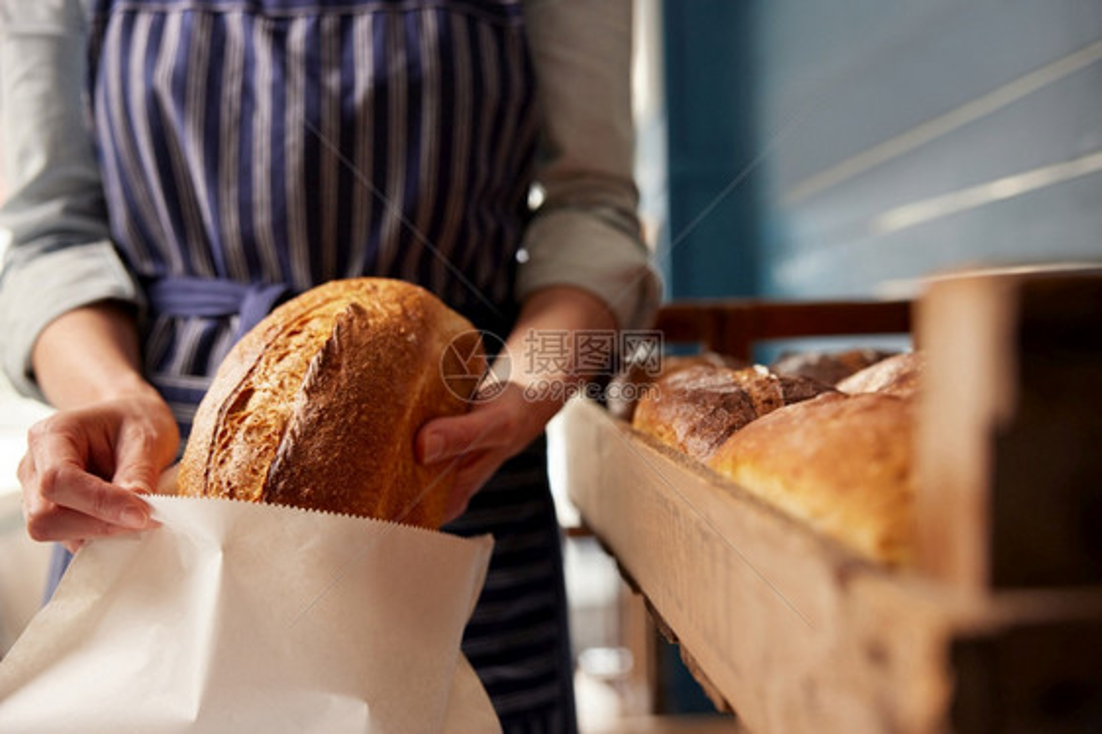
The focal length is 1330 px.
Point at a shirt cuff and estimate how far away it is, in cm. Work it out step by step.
Pixel: (591, 263)
Edges: (528, 232), (659, 297)
Apparent size = √((659 - 528)² + (297 - 232)²) = 146 px
Physical size ≈ 11.5 cm
Distance = focal length · physical size / apparent size = 1330 · 11.5 / 146 = 104.8 cm
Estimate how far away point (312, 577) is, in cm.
70.1
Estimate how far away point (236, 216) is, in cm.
100.8
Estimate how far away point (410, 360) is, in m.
0.83
